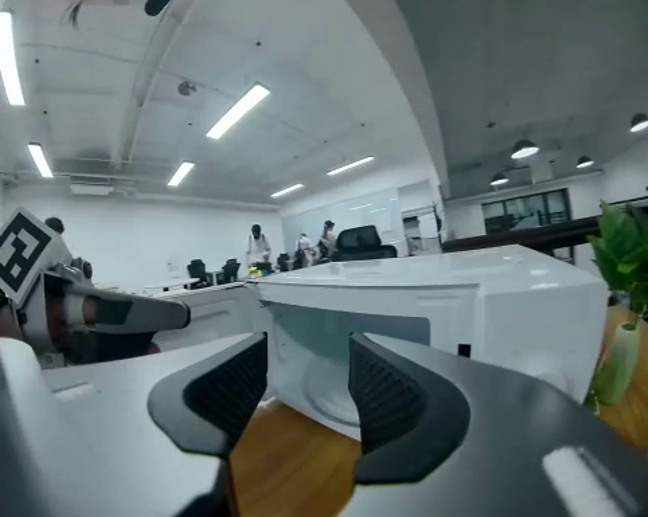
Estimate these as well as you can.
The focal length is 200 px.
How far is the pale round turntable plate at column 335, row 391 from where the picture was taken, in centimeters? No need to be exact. 34 cm
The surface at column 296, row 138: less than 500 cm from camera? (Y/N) Y
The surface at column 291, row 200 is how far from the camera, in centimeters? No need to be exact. 552 cm
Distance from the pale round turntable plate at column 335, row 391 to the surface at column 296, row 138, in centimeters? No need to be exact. 393 cm
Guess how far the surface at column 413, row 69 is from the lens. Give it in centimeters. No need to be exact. 101 cm
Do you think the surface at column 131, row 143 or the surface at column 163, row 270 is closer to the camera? The surface at column 131, row 143
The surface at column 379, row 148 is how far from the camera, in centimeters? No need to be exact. 398 cm
